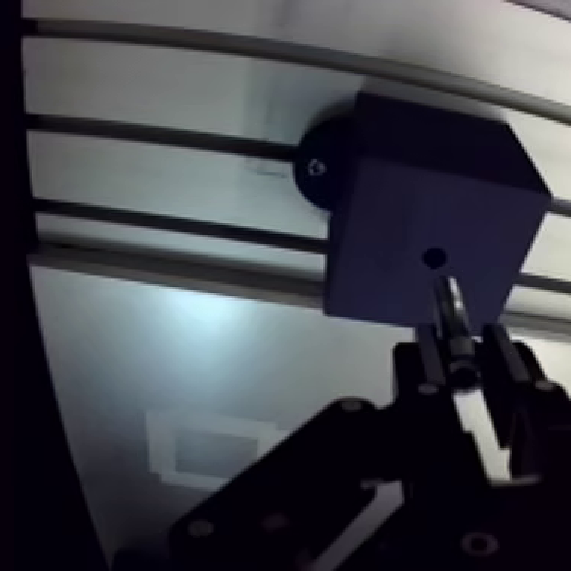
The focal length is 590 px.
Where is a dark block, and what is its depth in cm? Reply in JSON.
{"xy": [447, 190], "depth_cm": 20.8}
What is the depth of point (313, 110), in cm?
25.9
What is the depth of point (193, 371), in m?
0.347
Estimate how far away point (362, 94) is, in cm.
25.1
